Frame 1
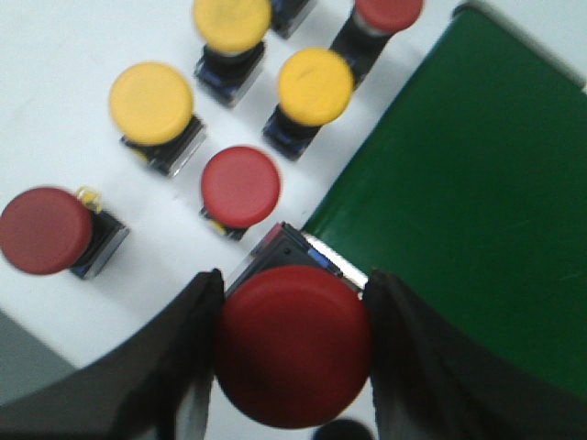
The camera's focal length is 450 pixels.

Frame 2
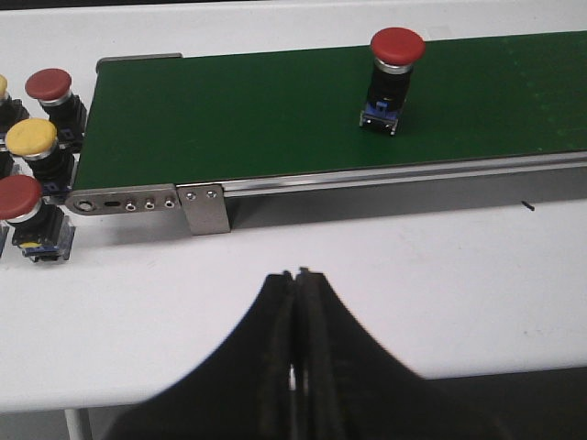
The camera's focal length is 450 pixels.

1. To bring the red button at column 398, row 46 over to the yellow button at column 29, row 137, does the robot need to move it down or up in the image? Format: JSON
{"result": "down"}
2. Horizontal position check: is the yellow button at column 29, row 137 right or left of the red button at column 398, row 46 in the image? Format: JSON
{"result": "left"}
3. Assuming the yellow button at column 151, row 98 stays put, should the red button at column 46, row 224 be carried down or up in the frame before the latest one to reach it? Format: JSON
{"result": "up"}
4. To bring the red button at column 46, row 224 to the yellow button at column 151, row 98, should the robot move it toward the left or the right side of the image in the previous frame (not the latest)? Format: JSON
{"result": "right"}
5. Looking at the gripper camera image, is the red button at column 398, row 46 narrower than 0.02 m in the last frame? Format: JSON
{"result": false}
